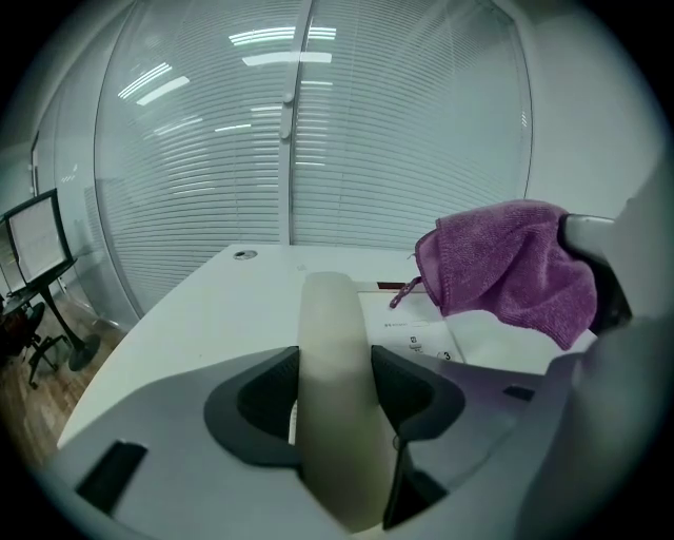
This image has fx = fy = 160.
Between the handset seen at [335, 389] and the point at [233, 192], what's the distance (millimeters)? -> 559 millimeters
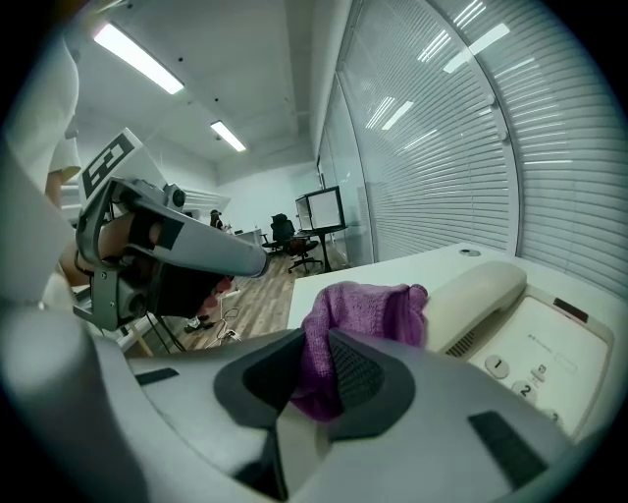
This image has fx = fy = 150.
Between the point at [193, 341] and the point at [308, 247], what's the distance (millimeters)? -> 2099 millimeters
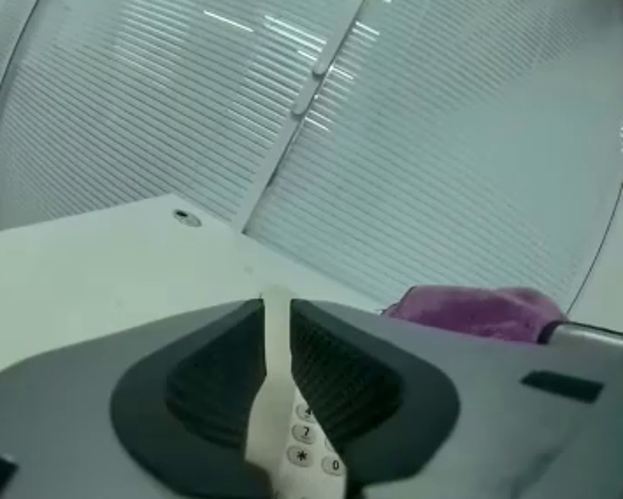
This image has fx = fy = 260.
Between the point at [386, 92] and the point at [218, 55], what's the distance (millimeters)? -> 443 millimeters
